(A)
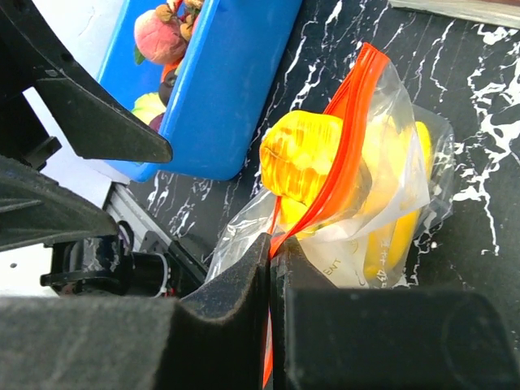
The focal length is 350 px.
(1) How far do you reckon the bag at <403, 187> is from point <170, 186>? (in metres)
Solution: About 0.477 m
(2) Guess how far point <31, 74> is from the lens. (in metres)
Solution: About 0.217 m
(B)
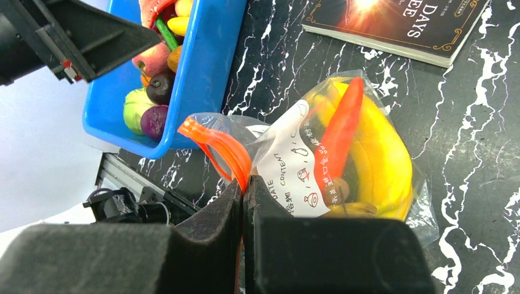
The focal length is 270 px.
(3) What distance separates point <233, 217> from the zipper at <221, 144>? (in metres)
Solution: About 0.043 m
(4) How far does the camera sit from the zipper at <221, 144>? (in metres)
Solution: About 0.130 m
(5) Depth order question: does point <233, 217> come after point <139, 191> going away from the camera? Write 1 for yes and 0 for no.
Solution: 0
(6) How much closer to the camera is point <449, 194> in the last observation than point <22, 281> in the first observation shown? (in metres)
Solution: 0.115 m
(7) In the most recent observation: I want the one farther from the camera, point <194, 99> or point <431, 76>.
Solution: Point <194, 99>
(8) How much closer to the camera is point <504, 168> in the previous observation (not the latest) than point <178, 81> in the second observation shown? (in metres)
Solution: 0.153 m
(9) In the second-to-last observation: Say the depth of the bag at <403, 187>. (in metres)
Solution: About 0.158 m
